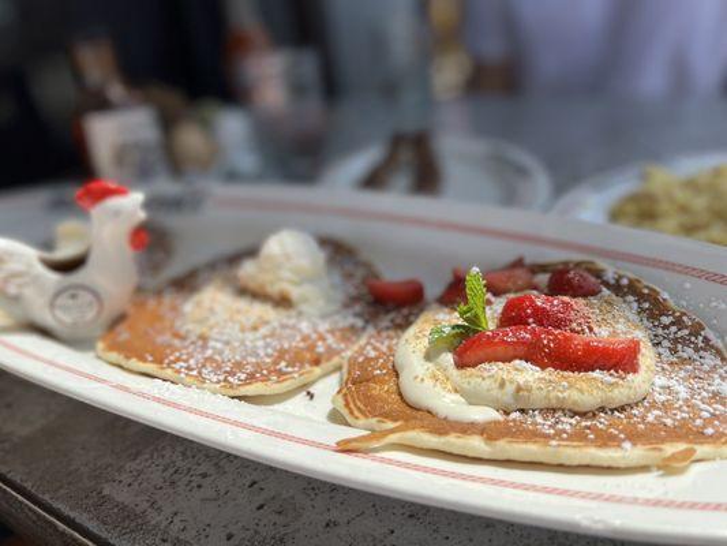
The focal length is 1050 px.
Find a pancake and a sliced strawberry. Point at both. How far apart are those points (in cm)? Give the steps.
Pancake: pixel (239, 329), depth ≈ 48.0 cm
Sliced strawberry: pixel (550, 350), depth ≈ 39.8 cm
Gap in the image plane ≈ 12.8 cm
Depth gap = 48.0 − 39.8 = 8.2 cm
Total distance = √(gap in the image plane² + depth gap²) = √(12.8² + 8.2²) = 15.2 cm
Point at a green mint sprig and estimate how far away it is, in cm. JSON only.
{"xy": [465, 314], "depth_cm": 41.0}
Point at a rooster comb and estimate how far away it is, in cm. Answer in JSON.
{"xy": [98, 193], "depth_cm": 48.2}
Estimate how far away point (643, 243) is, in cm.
44.4
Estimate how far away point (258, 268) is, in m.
0.50
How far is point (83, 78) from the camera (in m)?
0.66
